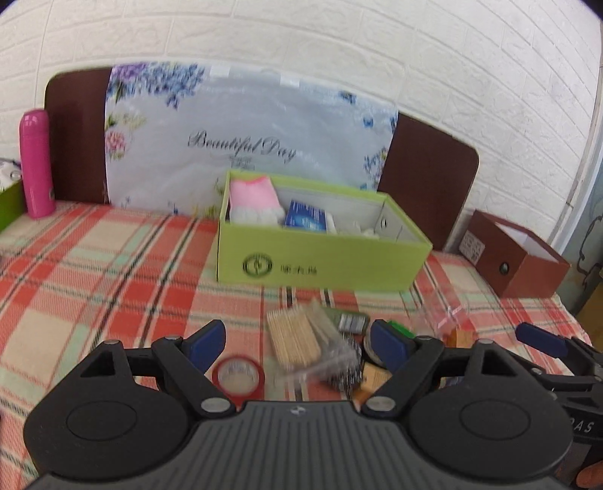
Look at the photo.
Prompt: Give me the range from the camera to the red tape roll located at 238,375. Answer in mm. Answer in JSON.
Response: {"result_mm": 224}

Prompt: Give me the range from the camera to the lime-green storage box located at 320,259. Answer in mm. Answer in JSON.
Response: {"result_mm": 334}

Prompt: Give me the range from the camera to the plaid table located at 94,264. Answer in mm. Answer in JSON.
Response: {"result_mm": 297}

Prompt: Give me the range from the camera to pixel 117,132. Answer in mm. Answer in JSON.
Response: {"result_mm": 359}

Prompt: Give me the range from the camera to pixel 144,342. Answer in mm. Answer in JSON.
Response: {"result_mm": 239}

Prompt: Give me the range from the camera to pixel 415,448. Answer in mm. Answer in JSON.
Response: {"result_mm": 45}

